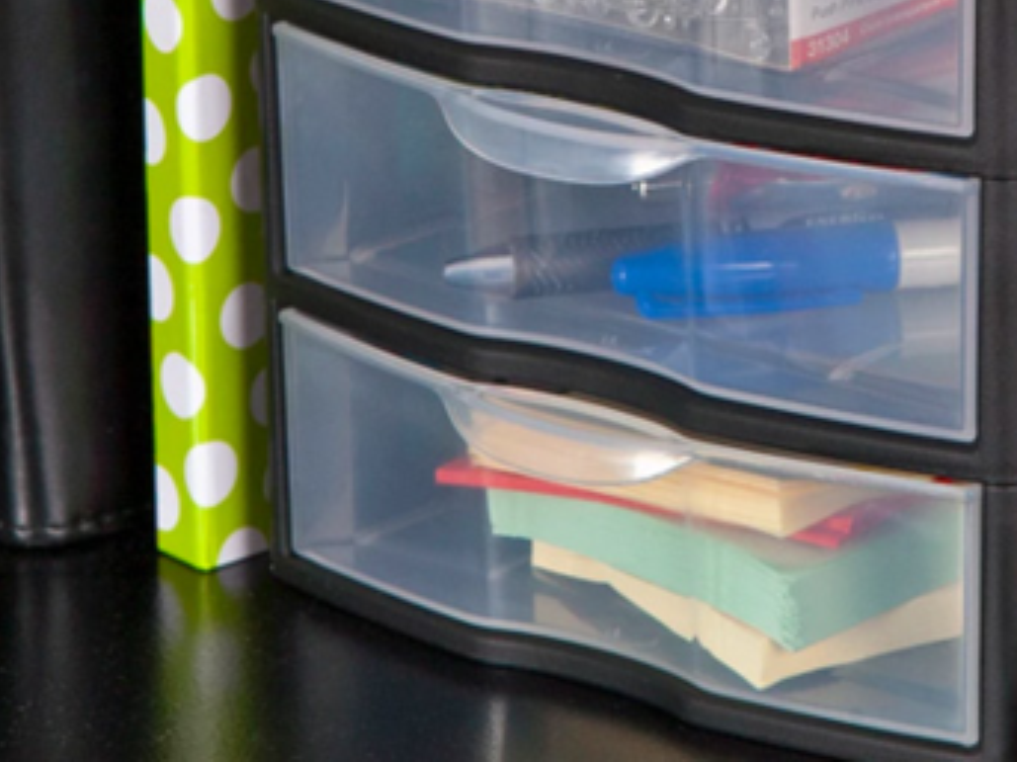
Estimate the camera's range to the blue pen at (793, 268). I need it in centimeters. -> roughly 86.1 centimeters
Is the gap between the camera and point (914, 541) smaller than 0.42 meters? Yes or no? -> no
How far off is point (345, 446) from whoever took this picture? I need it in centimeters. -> roughly 94.9 centimeters
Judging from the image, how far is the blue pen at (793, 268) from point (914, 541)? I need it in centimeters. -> roughly 6.0 centimeters
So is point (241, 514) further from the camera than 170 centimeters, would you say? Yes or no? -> no
